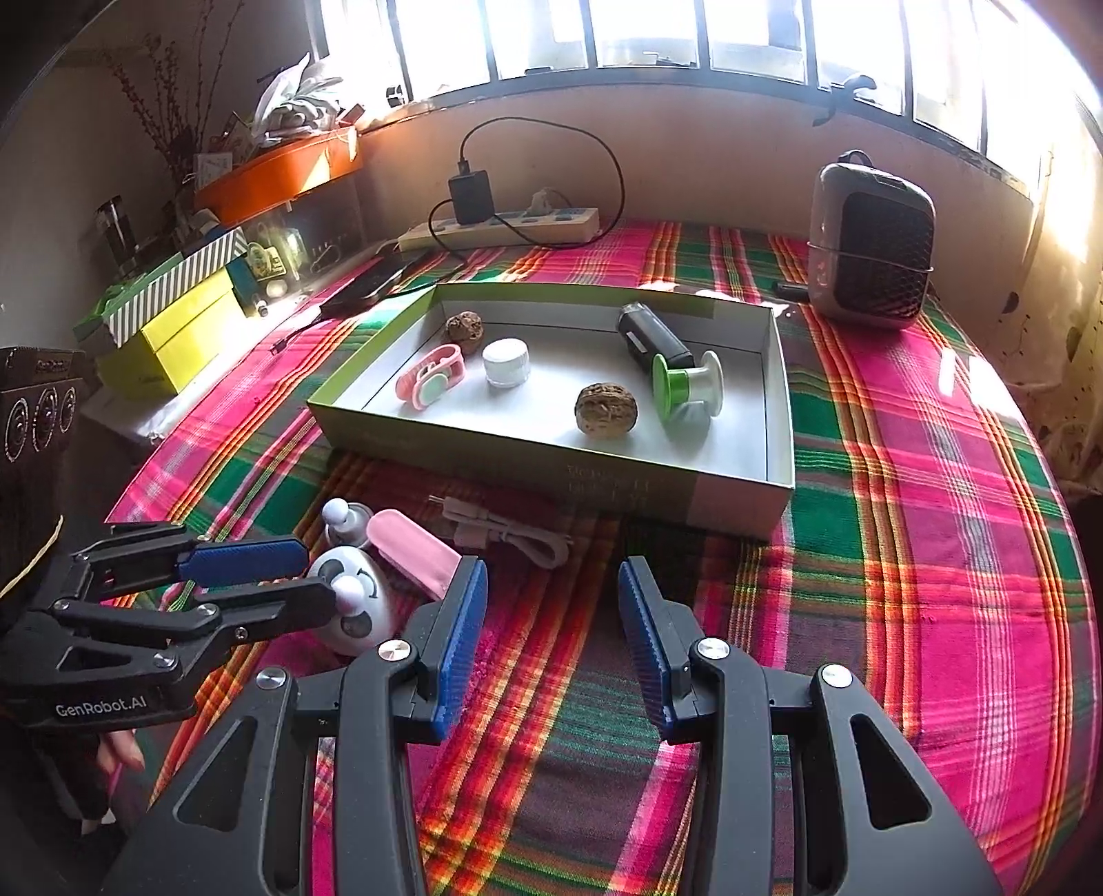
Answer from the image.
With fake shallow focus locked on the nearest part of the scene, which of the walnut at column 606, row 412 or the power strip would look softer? the power strip
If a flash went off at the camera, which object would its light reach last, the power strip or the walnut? the power strip
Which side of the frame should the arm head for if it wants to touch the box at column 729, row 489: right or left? right
